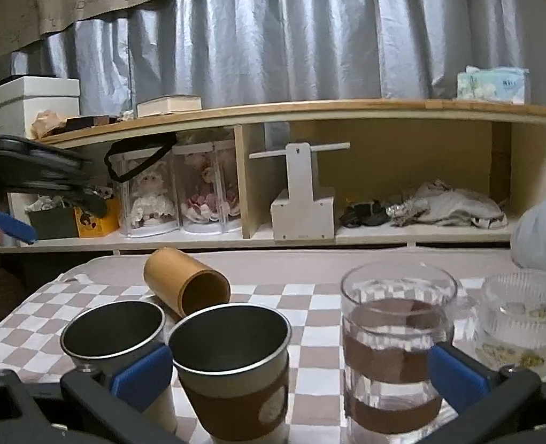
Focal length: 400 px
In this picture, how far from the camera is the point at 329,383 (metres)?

0.342

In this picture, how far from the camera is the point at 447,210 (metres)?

0.838

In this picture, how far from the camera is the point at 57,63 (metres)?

1.159

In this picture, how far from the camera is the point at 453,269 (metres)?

0.672

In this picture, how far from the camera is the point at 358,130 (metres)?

1.003

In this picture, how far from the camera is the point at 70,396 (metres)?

0.076

